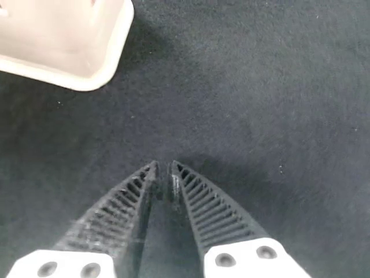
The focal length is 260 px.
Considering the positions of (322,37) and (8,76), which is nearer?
(8,76)

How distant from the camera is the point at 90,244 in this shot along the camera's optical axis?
7.9 cm

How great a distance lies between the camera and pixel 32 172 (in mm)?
130

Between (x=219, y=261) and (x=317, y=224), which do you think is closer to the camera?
(x=219, y=261)

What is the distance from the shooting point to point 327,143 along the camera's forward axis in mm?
148

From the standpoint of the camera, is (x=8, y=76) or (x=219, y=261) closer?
(x=219, y=261)

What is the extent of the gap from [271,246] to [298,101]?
3.89 inches

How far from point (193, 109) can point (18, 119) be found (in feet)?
0.299

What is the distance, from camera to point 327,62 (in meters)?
0.160

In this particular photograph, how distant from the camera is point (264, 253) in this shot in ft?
0.260

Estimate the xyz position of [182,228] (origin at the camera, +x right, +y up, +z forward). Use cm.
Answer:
(0.0, -4.4, 12.3)

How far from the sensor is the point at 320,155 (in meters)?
0.146

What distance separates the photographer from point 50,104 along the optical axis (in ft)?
0.454

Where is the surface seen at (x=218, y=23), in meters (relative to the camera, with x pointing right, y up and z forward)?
(0.022, 0.067, 0.159)

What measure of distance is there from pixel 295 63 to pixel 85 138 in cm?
12.8

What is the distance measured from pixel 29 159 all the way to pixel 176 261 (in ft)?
0.286

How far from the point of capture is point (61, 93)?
0.140 m
